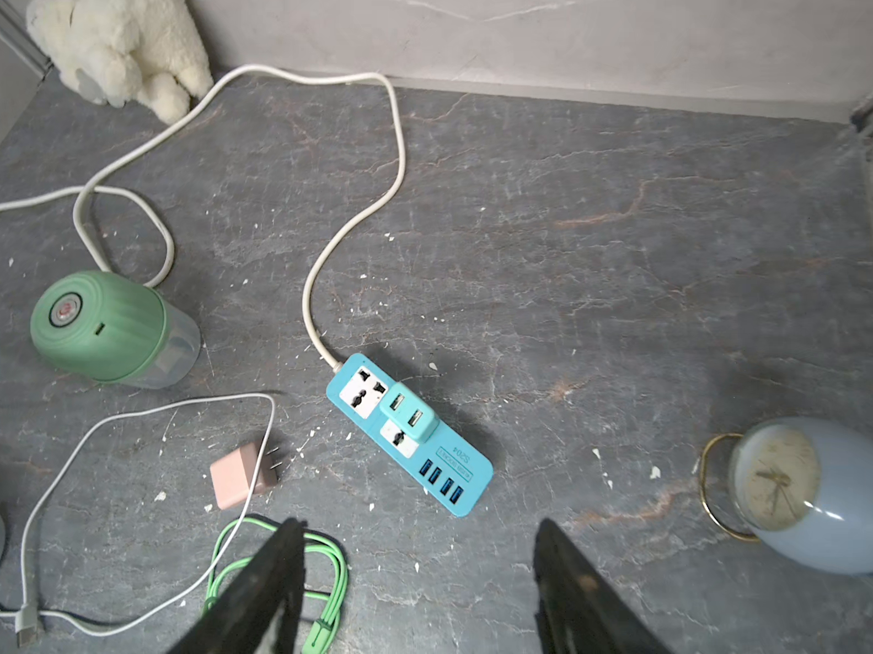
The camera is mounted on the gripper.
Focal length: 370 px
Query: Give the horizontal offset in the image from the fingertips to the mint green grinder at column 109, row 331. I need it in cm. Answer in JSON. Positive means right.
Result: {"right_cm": -25.4}
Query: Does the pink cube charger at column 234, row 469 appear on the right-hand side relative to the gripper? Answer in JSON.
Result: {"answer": false}
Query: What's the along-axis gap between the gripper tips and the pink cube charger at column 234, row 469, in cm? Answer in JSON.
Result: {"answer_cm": 17.6}
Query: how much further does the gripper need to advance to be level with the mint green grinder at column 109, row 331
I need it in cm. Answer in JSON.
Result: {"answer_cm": 20.0}
